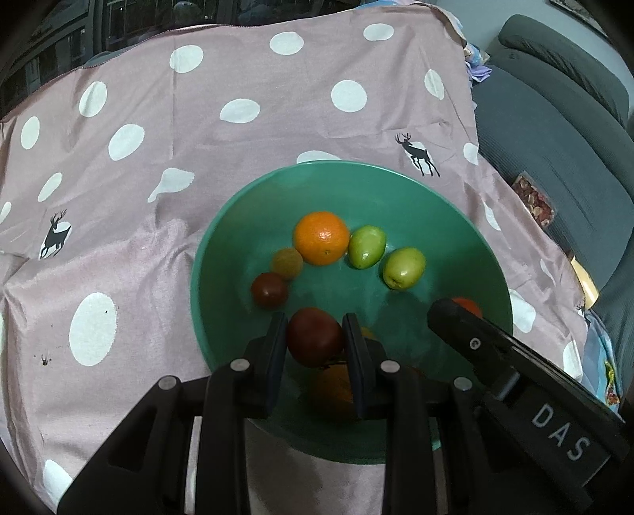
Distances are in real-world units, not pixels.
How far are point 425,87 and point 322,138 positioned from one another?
9.88 inches

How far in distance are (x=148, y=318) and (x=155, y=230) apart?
0.243 ft

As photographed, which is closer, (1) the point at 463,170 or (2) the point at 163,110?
(2) the point at 163,110

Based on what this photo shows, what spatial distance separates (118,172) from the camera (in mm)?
246

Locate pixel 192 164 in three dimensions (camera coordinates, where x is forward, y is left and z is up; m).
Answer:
(0.264, 0.160, 0.121)

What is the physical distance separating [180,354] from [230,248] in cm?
8.0

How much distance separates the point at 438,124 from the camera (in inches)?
15.19

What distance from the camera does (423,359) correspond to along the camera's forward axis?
0.568 feet

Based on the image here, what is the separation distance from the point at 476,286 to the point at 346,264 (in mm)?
117

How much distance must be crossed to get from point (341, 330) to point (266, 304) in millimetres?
80

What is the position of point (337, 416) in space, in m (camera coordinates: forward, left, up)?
(0.121, -0.012, -0.093)

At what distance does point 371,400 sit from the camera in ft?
0.219

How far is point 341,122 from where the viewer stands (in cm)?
37.4

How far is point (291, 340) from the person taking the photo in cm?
11.0

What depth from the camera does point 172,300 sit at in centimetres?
15.3

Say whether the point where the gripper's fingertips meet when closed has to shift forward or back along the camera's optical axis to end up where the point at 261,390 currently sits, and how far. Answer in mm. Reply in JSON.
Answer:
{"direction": "back", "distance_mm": 62}

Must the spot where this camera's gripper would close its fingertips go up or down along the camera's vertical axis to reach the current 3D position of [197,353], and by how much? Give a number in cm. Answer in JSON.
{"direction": "down", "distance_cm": 2.3}

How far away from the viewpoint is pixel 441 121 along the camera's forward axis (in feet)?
1.263

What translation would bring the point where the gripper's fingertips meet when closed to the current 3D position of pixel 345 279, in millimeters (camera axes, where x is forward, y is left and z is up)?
(82, -25, 17)

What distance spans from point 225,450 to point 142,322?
0.163 meters

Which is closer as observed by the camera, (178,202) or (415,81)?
(178,202)

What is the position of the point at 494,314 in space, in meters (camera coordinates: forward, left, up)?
(0.136, -0.125, -0.039)

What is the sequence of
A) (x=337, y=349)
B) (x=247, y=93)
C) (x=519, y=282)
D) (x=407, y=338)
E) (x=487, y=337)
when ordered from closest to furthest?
(x=487, y=337) < (x=337, y=349) < (x=407, y=338) < (x=519, y=282) < (x=247, y=93)

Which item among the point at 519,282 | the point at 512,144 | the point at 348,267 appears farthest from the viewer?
the point at 512,144

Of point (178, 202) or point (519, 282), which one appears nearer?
point (178, 202)

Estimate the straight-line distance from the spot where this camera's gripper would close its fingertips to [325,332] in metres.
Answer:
0.022

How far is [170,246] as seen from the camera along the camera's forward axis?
0.176m
